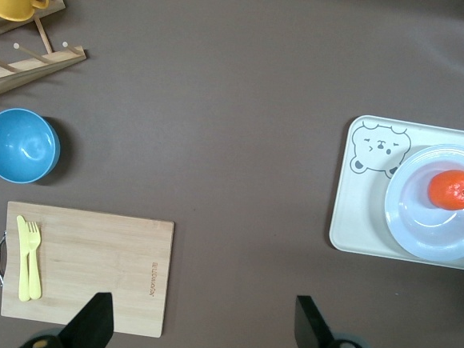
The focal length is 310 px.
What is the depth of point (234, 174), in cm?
60.7
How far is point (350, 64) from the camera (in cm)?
58.6
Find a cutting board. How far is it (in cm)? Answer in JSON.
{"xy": [92, 252], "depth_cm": 61.1}
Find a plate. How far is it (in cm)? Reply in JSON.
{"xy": [435, 234], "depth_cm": 60.3}
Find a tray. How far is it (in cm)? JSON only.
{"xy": [359, 230], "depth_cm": 60.8}
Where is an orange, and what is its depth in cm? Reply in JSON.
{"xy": [454, 188], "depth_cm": 54.2}
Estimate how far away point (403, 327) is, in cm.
62.5
